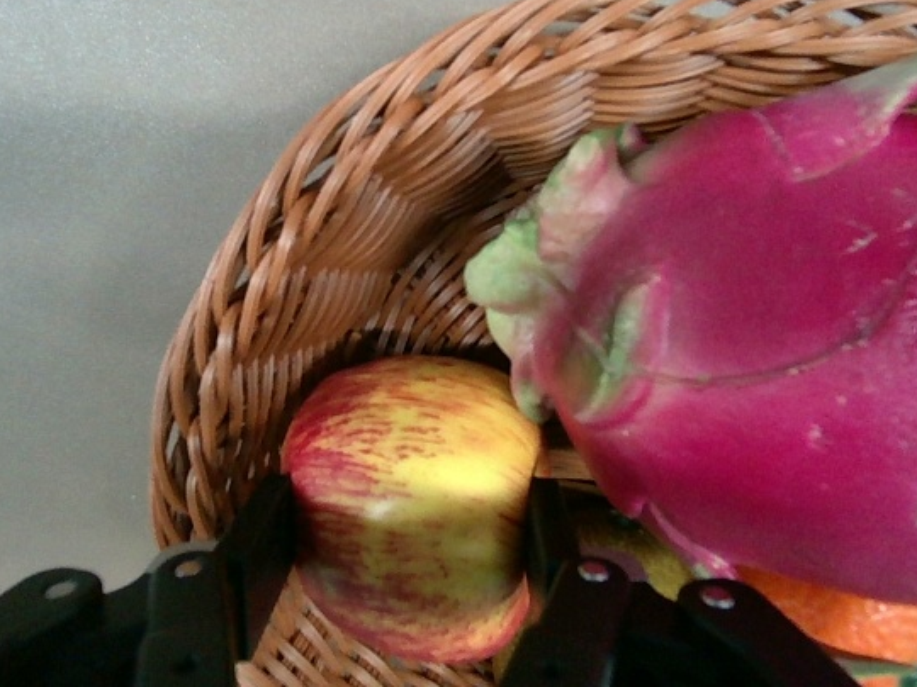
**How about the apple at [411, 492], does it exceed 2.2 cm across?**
yes

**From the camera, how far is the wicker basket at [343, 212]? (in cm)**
13.6

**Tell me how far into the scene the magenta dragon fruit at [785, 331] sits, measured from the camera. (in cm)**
10.0

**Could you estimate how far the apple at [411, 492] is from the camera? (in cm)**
12.5

